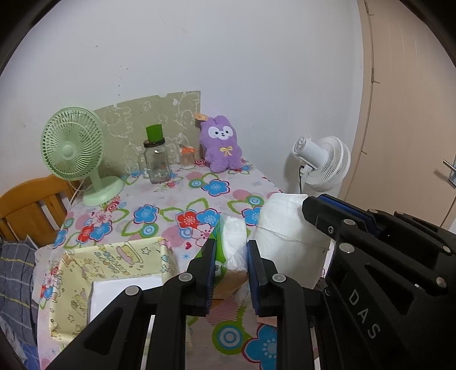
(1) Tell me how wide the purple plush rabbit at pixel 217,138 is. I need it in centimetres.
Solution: approximately 11.4 cm
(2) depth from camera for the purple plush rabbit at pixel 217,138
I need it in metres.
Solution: approximately 0.579 m
